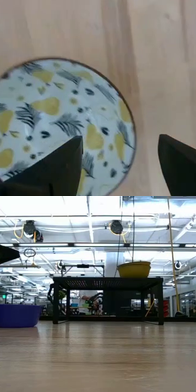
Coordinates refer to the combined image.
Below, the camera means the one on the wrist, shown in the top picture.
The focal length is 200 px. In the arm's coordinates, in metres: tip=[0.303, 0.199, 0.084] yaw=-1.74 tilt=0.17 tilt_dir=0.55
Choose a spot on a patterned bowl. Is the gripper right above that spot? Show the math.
Patterned bowl: pixel (53, 123)
Spot straight below the gripper: (120, 109)
Error right in the picture ≈ -0.064 m
Error up in the picture ≈ -0.013 m
Picture right, in the arm's axes = (cos(yaw), sin(yaw)) = (cos(-1.74), sin(-1.74)) = (-0.168, -0.986)
Picture up, in the arm's axes = (-sin(yaw), cos(yaw)) = (0.986, -0.168)
Move = error right × picture right + error up × picture up = -0.064 × (-0.168, -0.986) + (-0.013) × (0.986, -0.168) = (-0.002, 0.065) m
Goal = tip + move = (0.303, 0.199) + (-0.002, 0.065) = (0.301, 0.264) m
Distance to move = √((-0.002)² + 0.065²) = 0.065 m
Lined up (within 0.02 m)? 0.065 ≥ 0.02, so no
